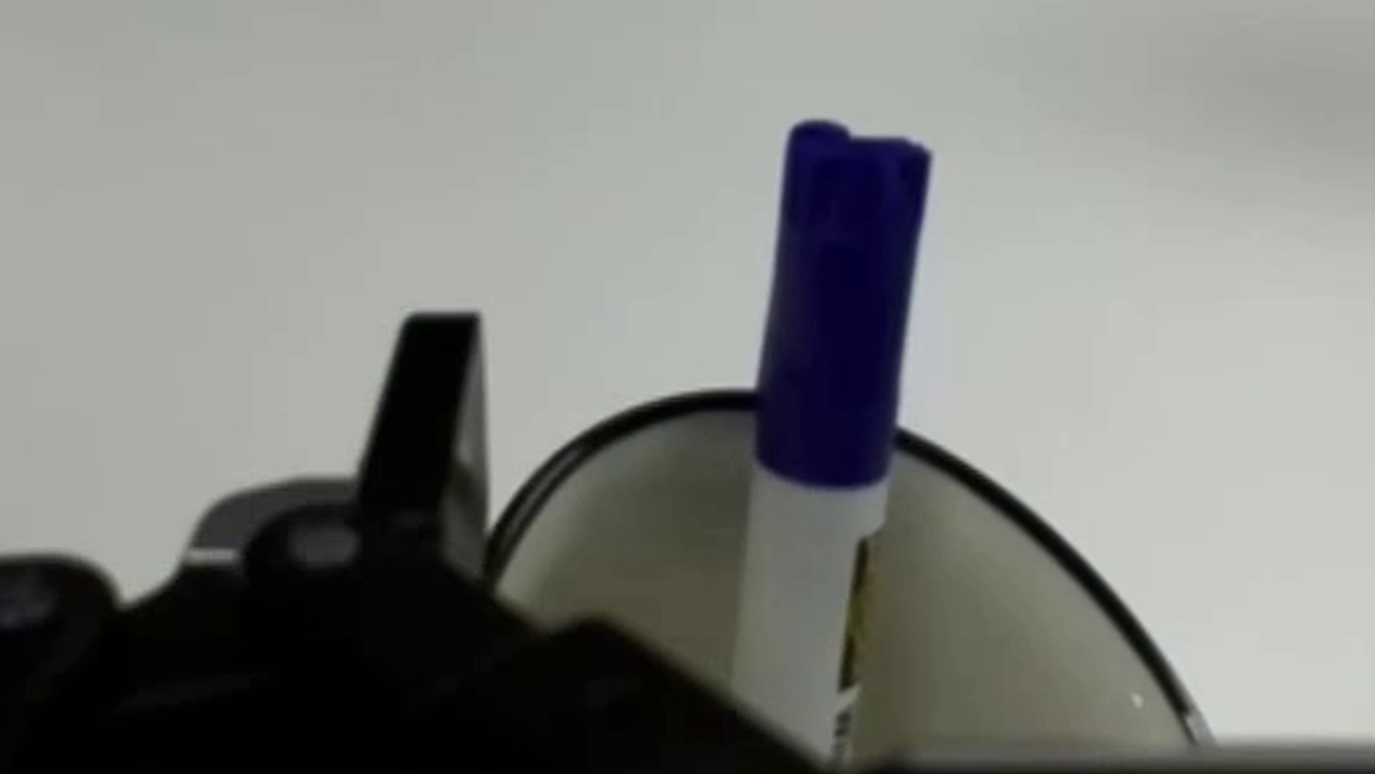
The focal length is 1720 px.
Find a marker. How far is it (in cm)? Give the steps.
Pixel: (847, 176)
Edges: (755, 433), (890, 450)
Size in pixels = √((890 - 755)² + (450 - 433)²) = 136 px
True size ≈ 1.5 cm
Depth = focal length × true size / size in pixels = 1720 × 1.5 / 136 = 19.0 cm
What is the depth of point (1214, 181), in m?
0.46
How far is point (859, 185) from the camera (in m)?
0.18
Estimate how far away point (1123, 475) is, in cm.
36.0
